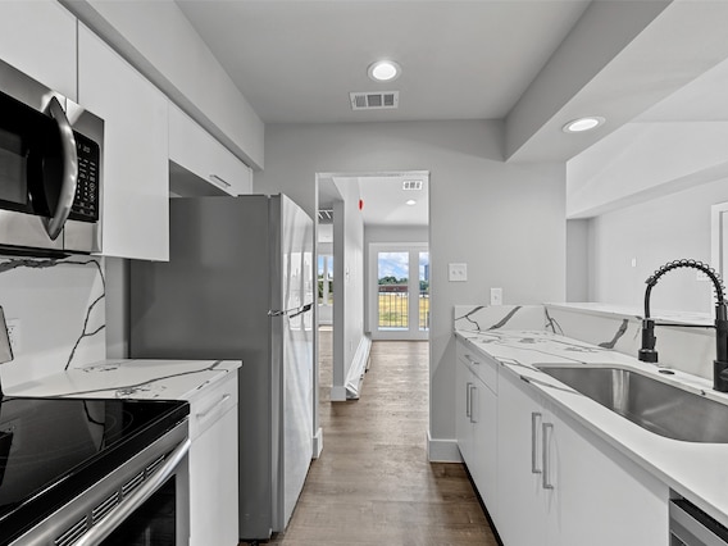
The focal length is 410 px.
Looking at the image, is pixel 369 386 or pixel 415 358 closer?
pixel 369 386

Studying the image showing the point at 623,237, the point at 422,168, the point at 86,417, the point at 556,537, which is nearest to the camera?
the point at 86,417

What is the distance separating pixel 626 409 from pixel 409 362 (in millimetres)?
4645

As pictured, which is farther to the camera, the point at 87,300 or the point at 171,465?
the point at 87,300

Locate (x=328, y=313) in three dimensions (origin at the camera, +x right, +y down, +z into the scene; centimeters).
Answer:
(-87, 99, 1013)

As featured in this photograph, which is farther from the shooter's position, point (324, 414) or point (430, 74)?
point (324, 414)

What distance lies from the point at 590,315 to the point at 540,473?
1238 millimetres

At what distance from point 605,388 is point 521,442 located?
0.51 m

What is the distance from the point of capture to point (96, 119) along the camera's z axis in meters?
1.20

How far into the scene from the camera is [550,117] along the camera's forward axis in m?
2.13

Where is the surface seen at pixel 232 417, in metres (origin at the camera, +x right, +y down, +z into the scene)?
(-0.55, 0.60, 1.72)

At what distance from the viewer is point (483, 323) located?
114 inches

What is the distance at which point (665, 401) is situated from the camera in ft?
5.06

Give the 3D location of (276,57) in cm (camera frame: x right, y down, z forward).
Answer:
(-44, -109, 208)

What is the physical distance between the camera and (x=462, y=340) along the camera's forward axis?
274 cm

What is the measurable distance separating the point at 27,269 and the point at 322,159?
198 centimetres

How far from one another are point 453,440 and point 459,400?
11.4 inches

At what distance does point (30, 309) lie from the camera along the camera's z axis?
136cm

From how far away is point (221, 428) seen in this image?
1605mm

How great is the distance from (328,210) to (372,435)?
2845 mm

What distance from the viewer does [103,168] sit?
1.24m

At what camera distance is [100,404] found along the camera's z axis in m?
1.16

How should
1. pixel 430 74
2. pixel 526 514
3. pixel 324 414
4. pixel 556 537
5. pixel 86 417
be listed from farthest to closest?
1. pixel 324 414
2. pixel 430 74
3. pixel 526 514
4. pixel 556 537
5. pixel 86 417
